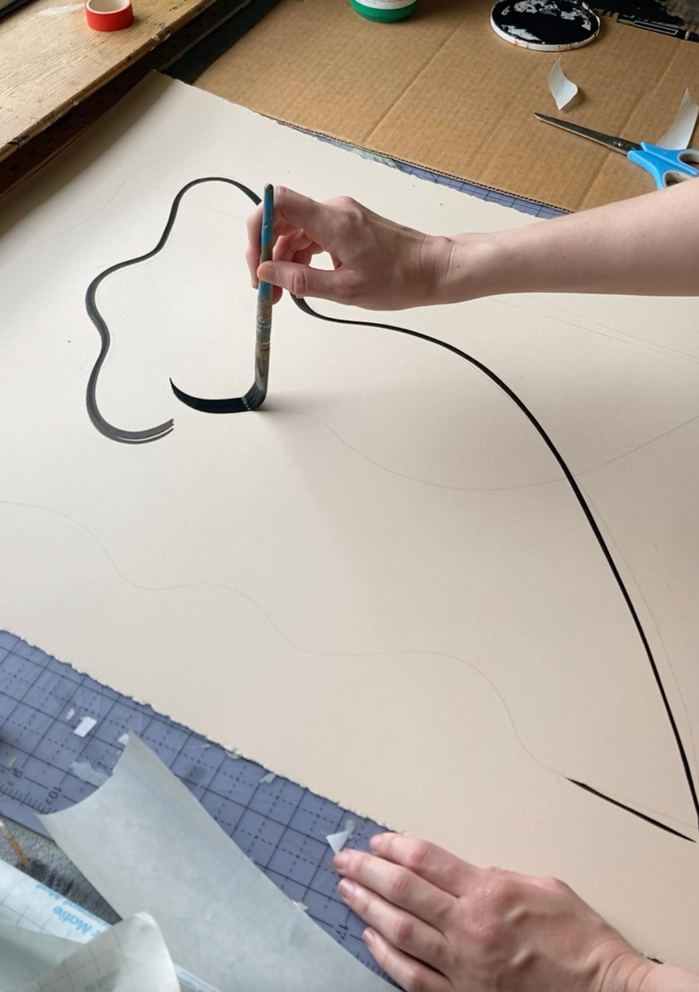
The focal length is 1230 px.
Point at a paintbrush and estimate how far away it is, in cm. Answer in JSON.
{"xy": [263, 308], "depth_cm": 98.6}
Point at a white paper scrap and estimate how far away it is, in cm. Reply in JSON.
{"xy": [681, 125], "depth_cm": 125.8}
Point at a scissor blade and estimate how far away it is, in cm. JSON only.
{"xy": [592, 135], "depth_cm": 125.3}
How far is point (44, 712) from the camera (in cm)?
89.0
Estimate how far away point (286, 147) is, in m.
1.235
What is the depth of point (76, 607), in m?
0.926
